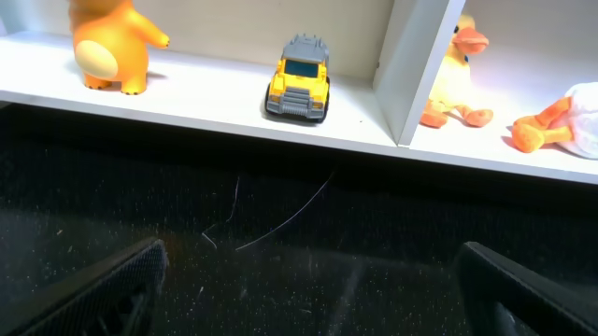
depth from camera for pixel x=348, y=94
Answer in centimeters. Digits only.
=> 41.3
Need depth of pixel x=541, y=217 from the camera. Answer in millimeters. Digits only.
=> 400
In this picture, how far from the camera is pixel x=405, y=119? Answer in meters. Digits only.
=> 0.299
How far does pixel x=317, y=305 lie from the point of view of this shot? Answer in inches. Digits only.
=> 9.9
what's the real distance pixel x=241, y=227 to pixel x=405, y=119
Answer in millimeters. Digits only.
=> 198
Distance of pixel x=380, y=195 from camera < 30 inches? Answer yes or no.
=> yes
